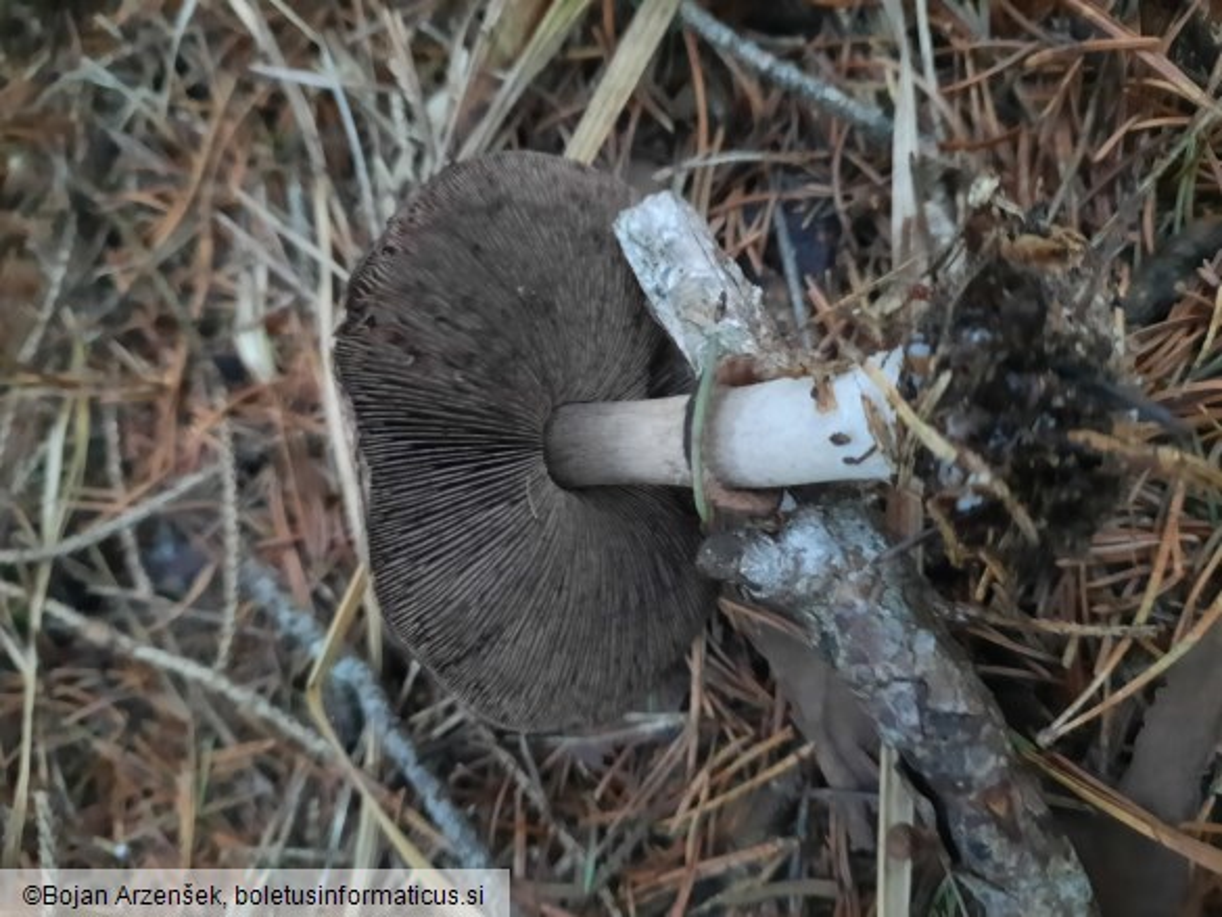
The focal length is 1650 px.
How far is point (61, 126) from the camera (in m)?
0.26
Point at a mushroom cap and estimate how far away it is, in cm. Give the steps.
Position in the image: (477, 445)
Edges: (468, 161), (556, 725)
Size in pixels = sqrt((556 - 468)^2 + (725 - 161)^2) = 571 px
Actual size ≈ 8.0 cm
Depth = focal length * actual size / size in pixels = 1650 * 8.0 / 571 = 23.1 cm
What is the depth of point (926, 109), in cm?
24.9
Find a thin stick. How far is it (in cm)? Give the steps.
Position in the image: (372, 715)
Edges: (249, 560), (487, 865)
Size in pixels = sqrt((487 - 249)^2 + (865 - 560)^2) = 387 px
Actual size ≈ 5.8 cm
Depth = focal length * actual size / size in pixels = 1650 * 5.8 / 387 = 24.7 cm
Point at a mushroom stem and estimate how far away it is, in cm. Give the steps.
Position in the image: (732, 435)
Edges: (548, 452), (890, 418)
Size in pixels = sqrt((890 - 548)^2 + (452 - 418)^2) = 344 px
Actual size ≈ 4.5 cm
Depth = focal length * actual size / size in pixels = 1650 * 4.5 / 344 = 21.6 cm
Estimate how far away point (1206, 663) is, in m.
0.23
